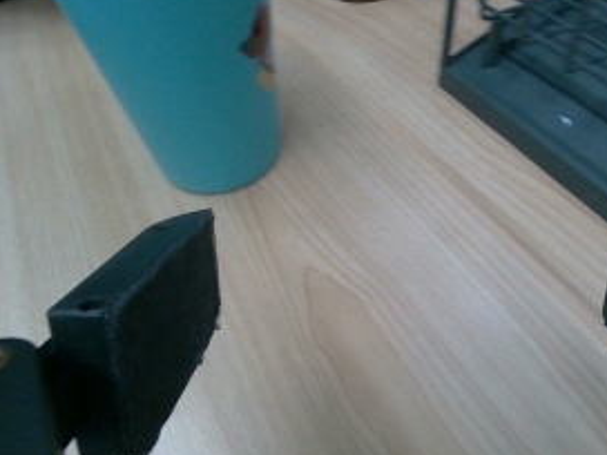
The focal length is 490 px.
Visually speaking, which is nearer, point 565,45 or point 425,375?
point 425,375

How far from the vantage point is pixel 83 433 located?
2.74 inches

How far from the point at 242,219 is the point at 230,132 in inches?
1.52

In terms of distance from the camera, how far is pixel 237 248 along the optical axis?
8.25 inches

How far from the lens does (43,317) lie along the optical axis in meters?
0.20

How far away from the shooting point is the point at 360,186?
0.737 ft

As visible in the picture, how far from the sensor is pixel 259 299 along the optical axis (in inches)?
7.54

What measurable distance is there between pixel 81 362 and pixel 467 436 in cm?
12.4

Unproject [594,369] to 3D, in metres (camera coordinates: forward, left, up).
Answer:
(0.156, -0.100, -0.049)

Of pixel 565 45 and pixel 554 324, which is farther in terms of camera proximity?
pixel 565 45

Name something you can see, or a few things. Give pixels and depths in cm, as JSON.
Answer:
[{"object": "teal cup", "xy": [188, 63], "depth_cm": 17.6}]

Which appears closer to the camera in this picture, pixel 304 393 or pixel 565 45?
pixel 304 393

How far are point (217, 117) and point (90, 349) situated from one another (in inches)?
5.72

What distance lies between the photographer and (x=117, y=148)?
26.2cm

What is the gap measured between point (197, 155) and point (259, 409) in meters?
0.11

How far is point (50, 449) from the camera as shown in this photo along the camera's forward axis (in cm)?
5.1

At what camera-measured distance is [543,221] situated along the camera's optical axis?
0.650 ft

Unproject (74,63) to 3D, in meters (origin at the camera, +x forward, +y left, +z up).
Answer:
(0.324, 0.144, 0.105)
